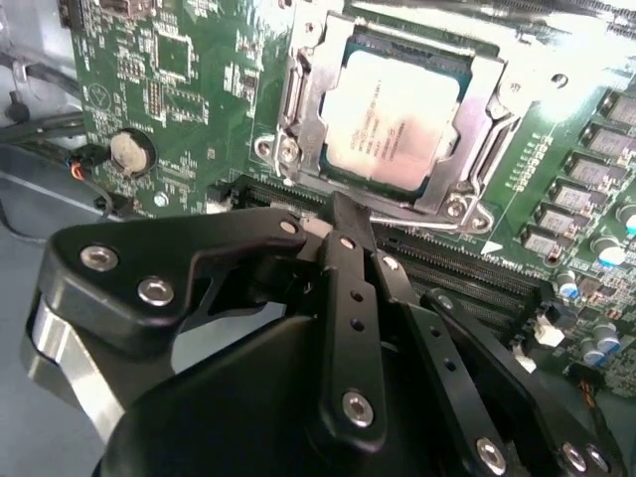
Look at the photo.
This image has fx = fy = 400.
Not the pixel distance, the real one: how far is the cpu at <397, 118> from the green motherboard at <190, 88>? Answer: 0.090 m.
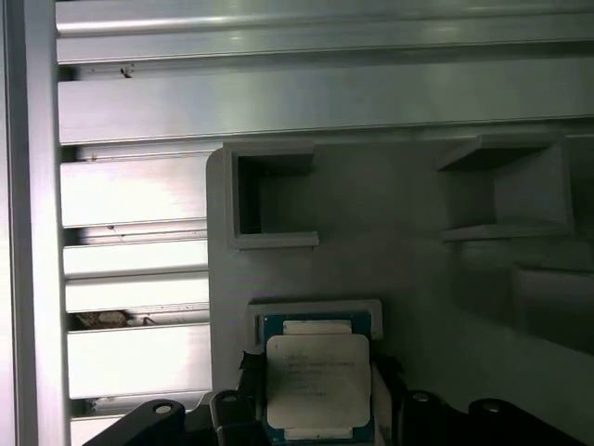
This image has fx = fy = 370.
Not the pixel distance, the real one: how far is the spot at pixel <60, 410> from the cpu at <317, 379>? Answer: 0.122 m.
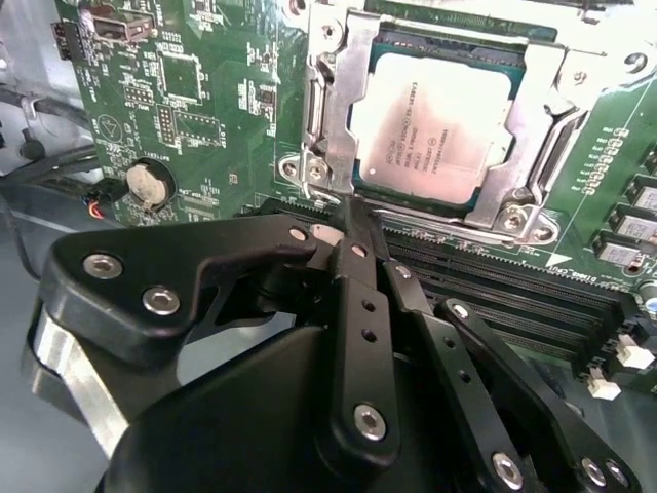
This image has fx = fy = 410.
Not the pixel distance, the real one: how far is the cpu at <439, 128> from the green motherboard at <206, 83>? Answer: 0.086 m.
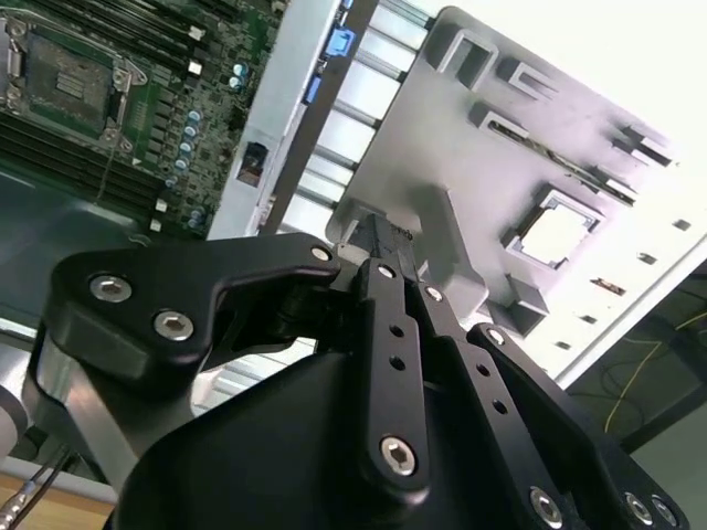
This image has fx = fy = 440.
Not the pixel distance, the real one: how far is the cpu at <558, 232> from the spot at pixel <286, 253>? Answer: 0.320 m.
